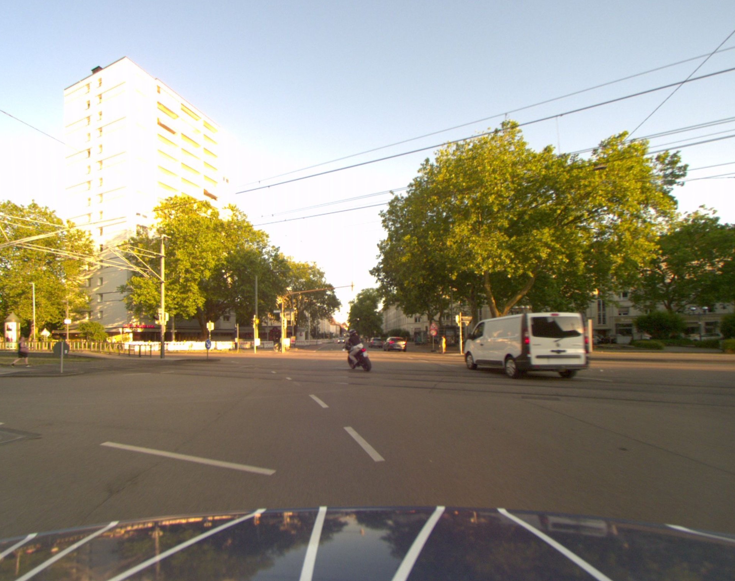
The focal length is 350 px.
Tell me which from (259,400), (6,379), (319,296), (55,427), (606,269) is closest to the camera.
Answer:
(55,427)

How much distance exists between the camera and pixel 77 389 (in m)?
9.51

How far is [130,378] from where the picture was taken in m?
11.9

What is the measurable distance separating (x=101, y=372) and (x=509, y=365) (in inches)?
642

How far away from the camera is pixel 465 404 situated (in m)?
7.63

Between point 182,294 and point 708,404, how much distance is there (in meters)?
45.6

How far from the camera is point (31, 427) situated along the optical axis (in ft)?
18.3

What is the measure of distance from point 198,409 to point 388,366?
35.1 ft

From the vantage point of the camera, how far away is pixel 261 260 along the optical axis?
48786 mm

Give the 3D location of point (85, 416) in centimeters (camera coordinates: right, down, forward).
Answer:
(-597, 262, 637)

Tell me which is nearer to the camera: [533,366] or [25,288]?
[533,366]

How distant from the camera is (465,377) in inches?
487

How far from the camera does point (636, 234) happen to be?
88.8ft

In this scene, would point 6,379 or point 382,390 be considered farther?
point 6,379

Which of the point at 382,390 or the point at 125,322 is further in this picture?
the point at 125,322

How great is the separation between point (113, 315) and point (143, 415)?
58.5 metres

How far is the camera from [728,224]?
50361 millimetres

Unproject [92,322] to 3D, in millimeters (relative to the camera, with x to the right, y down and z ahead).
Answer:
(-38659, 4256, 43950)

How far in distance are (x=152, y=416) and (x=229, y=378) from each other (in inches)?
212

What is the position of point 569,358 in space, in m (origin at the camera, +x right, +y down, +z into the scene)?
(5.11, 1.80, 9.59)

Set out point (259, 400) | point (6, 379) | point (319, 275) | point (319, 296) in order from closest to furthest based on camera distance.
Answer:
point (259, 400)
point (6, 379)
point (319, 296)
point (319, 275)

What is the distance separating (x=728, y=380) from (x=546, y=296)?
25783 mm

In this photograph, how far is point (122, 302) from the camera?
50437 mm
